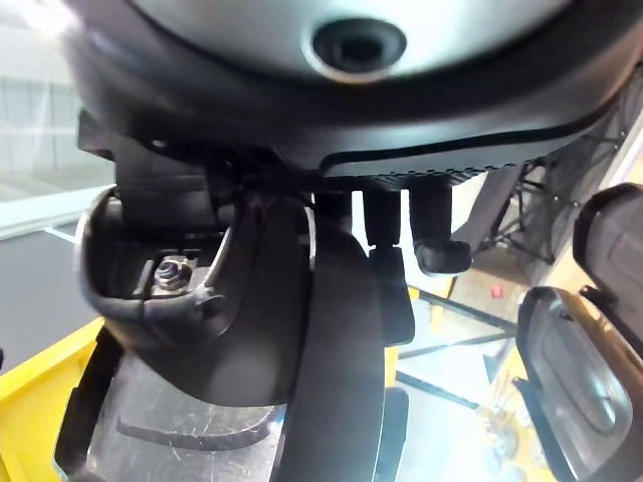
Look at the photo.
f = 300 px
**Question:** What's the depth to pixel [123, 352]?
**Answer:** 92 mm

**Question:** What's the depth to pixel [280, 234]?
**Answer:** 71 mm

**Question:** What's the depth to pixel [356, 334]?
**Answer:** 69 mm

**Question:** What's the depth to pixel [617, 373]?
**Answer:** 290 mm

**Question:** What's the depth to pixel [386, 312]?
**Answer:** 110 mm

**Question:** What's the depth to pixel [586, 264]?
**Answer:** 387 mm

